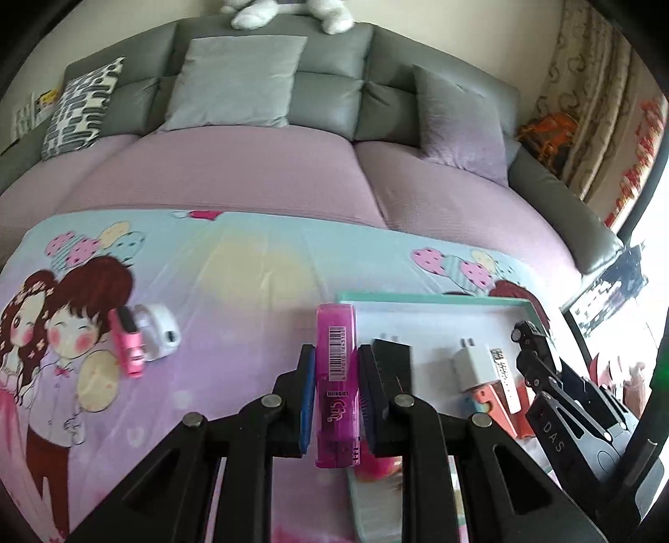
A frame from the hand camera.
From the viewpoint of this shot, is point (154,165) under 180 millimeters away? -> no
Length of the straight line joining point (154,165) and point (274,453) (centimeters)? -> 59.3
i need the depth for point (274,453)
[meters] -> 0.066
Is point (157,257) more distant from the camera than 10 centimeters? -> yes
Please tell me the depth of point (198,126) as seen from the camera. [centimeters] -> 55.5
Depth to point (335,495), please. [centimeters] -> 15.1
